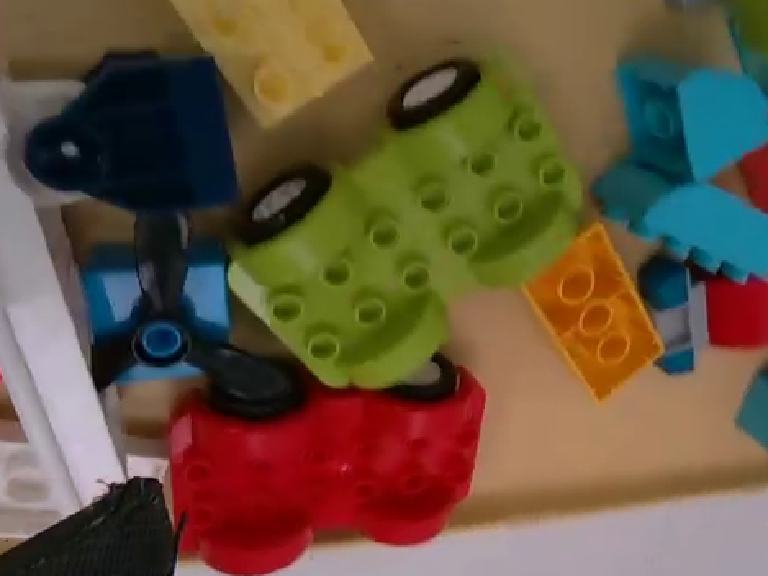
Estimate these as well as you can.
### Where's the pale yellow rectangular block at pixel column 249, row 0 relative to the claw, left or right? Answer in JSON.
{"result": "left"}

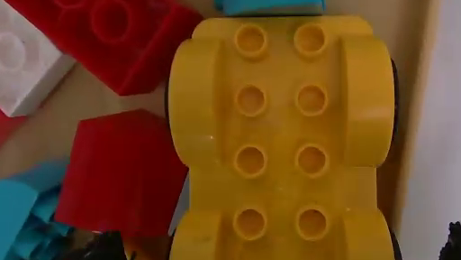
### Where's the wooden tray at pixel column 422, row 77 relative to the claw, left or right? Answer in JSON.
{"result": "right"}

